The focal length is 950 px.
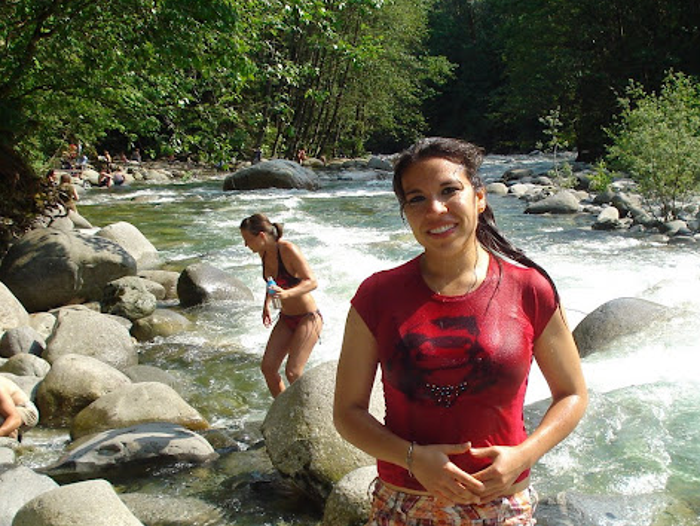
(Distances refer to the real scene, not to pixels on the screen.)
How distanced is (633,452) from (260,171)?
23712 mm

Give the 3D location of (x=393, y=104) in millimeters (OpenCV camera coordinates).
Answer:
(2139, -7753, 46785)

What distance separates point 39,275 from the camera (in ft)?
38.6

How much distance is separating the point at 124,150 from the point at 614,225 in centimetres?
2799

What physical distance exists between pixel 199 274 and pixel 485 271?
9.89m

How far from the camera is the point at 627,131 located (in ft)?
59.6

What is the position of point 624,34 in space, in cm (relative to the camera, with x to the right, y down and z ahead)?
(988, -820, 3375)

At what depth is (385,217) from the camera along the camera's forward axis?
66.3ft

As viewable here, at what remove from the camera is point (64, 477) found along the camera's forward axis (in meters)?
6.14

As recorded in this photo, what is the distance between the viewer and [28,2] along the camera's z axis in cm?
1130

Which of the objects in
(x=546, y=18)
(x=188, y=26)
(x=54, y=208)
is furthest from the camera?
(x=546, y=18)

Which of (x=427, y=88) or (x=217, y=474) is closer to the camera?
(x=217, y=474)

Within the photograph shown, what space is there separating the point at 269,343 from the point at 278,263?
0.63 m

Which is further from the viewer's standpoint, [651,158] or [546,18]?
[546,18]

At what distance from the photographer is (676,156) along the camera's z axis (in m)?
16.4

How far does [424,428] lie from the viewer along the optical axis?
2.28m

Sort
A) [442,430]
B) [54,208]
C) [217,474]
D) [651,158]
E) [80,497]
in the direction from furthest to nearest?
[651,158], [54,208], [217,474], [80,497], [442,430]

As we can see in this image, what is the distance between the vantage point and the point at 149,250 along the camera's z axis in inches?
597

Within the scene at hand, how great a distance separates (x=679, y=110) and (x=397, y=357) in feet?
53.9

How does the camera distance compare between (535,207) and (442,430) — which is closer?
(442,430)

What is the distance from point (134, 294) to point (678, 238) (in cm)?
900

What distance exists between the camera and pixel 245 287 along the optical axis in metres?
12.3

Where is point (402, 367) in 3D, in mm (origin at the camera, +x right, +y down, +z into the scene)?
(127, 255, 2290)
